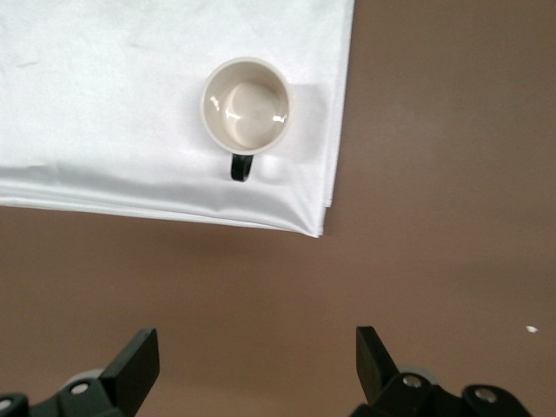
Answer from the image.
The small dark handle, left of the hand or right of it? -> left
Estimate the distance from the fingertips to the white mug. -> ~32.4 cm
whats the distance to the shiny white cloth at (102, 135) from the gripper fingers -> ~37.7 cm
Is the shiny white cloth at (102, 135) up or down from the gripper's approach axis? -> up
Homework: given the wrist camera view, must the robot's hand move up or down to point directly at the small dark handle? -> up
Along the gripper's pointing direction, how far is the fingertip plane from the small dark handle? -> ~21.5 cm
